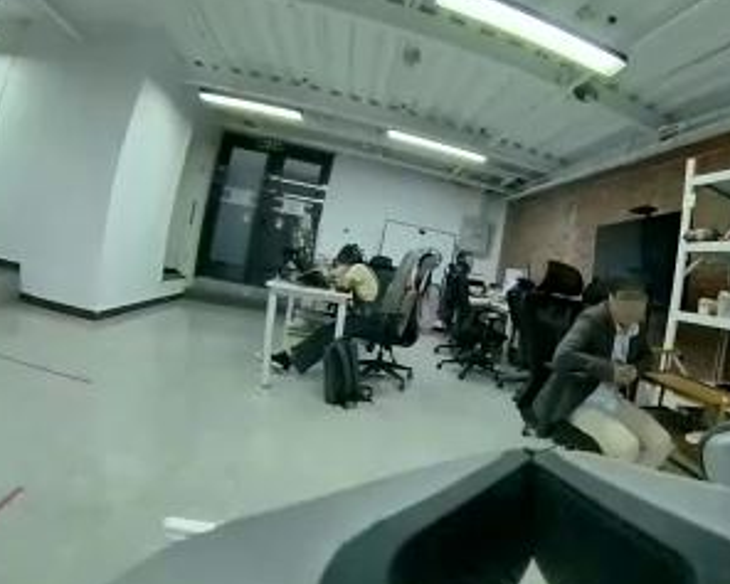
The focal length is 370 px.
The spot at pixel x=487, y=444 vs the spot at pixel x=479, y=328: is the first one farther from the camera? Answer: nope
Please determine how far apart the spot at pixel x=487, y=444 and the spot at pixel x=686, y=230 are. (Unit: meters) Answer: 1.82m
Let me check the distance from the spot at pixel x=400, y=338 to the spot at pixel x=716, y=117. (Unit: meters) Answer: 3.18m
